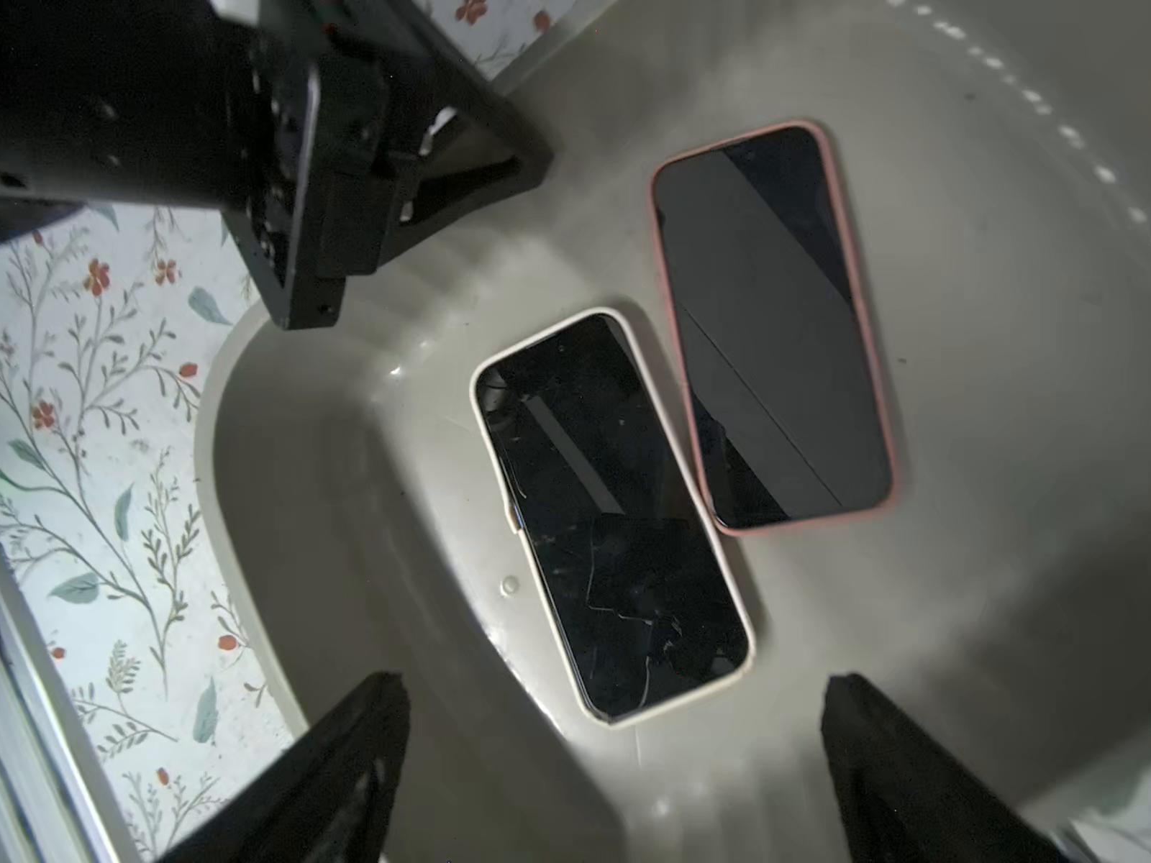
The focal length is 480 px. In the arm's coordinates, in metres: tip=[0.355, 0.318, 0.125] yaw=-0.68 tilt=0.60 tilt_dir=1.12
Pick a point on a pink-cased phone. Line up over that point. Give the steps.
Pink-cased phone: pixel (793, 124)
Spot straight below the gripper: (662, 591)
Offset right in the picture: about 0.056 m
Offset up in the picture: about 0.176 m
Picture right, in the arm's axes = (cos(yaw), sin(yaw)) = (cos(-0.68), sin(-0.68)) = (0.778, -0.629)
Picture up, in the arm's axes = (-sin(yaw), cos(yaw)) = (0.629, 0.778)
Move = offset right * picture right + offset up * picture up = 0.056 * (0.778, -0.629) + 0.176 * (0.629, 0.778) = (0.154, 0.102) m
New position = tip + move = (0.355, 0.318) + (0.154, 0.102) = (0.509, 0.420) m
Length of the move = sqrt(0.154^2 + 0.102^2) = 0.185 m
Lined up before moving (within 0.02 m)? 0.185 >= 0.02, so no
